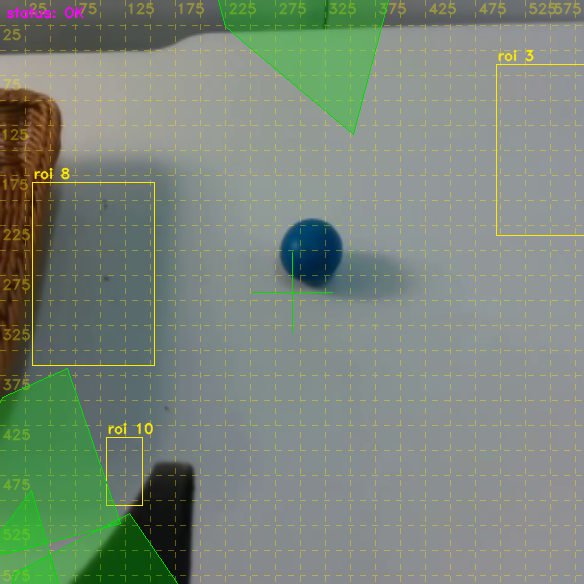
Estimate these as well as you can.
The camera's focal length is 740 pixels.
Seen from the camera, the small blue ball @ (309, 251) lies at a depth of 48cm.
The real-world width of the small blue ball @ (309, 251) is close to 4cm.
